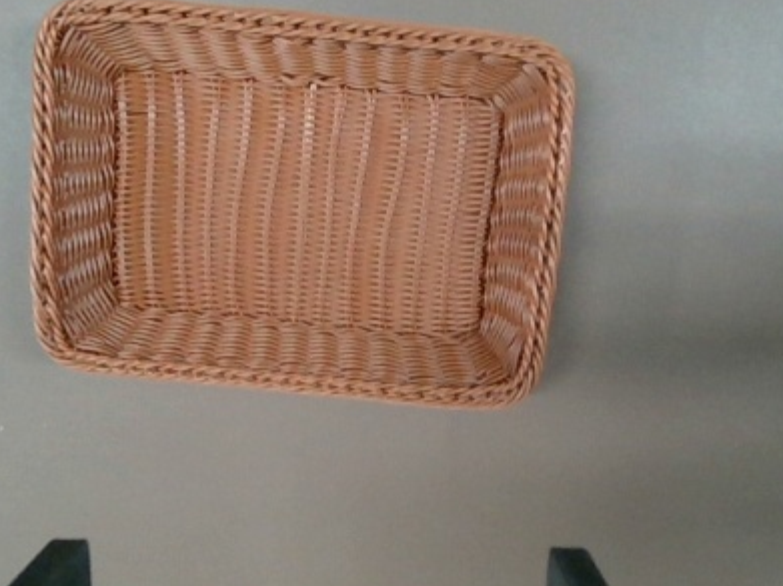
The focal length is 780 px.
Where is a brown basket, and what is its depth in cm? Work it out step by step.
Pixel: (297, 203)
Edge pixels: (34, 177), (560, 226)
Size in pixels = sqrt((560 - 34)^2 + (226 - 177)^2) = 528 px
Physical size: about 34.4 cm
Distance from the camera = focal length * physical size / size in pixels = 780 * 34.4 / 528 = 50.8 cm
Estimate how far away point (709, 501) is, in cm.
60.9
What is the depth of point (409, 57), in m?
0.50
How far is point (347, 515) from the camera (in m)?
0.61
